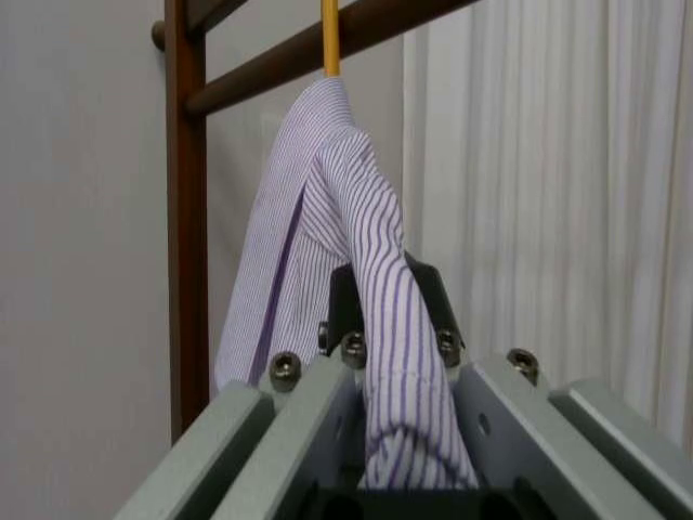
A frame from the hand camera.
What distance separates the spot at (x=166, y=335) from the camera in centimeters? Tell me briefly.
49.2 centimeters or so.

Does the camera see the spot at (x=370, y=61) from a shorter distance than the spot at (x=194, y=269)? Write 1 for yes and 0 for no.
0

What's the camera's distance to the spot at (x=198, y=81) in centimeters? Tell me briefly.
About 42.2 centimeters.

What's the depth to the spot at (x=197, y=127) in centimeters? Tell me briefly.
42.5 centimeters, roughly.

The spot at (x=266, y=103) vs the spot at (x=178, y=313): is the first one farther from the camera? Write 1 for yes and 0 for no.
1

Tell me the distance between the spot at (x=266, y=103) and the spot at (x=166, y=335). Answer in centimeters. Tell me briefly.
Looks like 31.7 centimeters.

How far do you reckon the spot at (x=178, y=313) is from the spot at (x=197, y=127) in centimeters? Tell me briefly.
That's roughly 16.9 centimeters.

